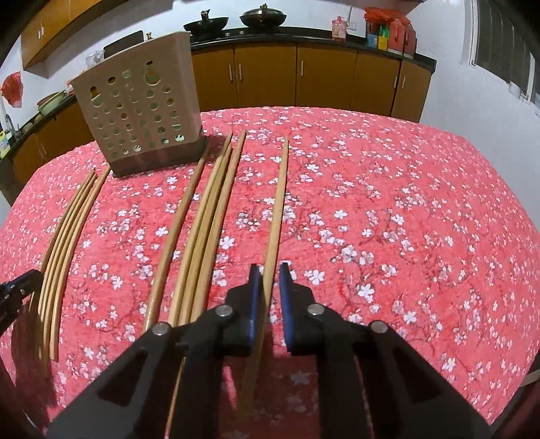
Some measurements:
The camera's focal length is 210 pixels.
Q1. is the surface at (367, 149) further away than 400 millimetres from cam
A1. no

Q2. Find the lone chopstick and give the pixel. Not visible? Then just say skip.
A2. (278, 209)

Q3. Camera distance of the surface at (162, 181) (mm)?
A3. ~196 millimetres

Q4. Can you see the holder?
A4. yes

